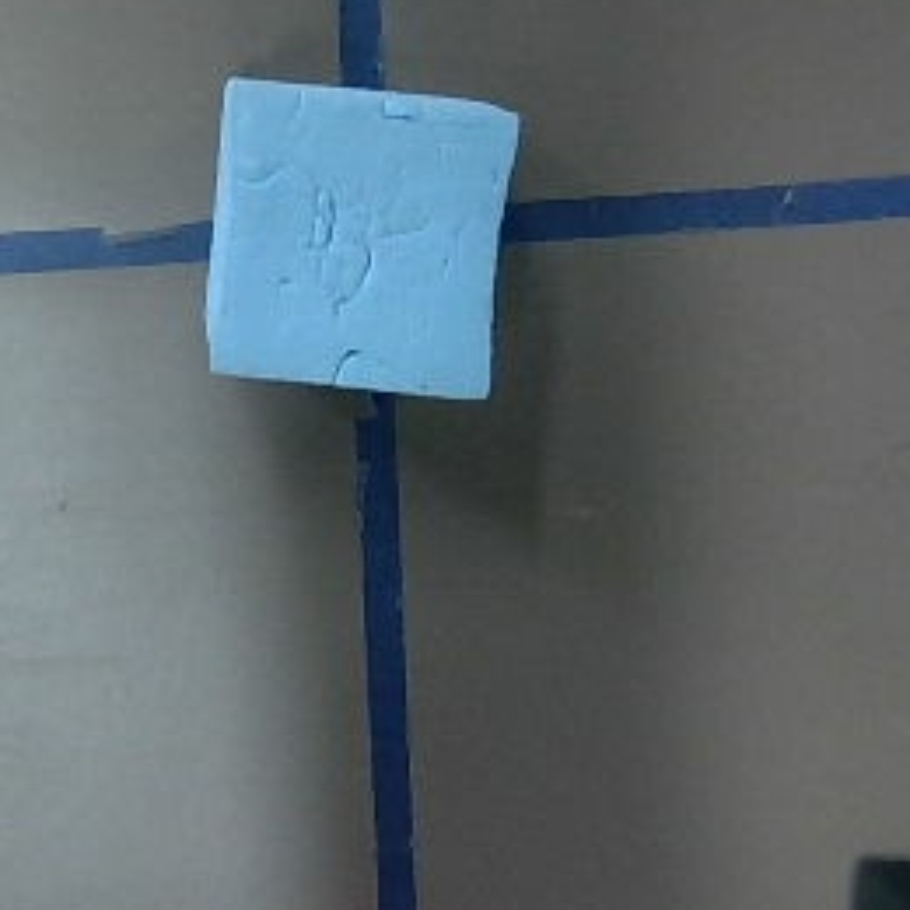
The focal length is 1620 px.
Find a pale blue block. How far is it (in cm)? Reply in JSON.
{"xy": [362, 201], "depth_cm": 33.1}
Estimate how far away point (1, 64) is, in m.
0.384
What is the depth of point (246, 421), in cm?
40.1
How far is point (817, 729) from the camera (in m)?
0.416
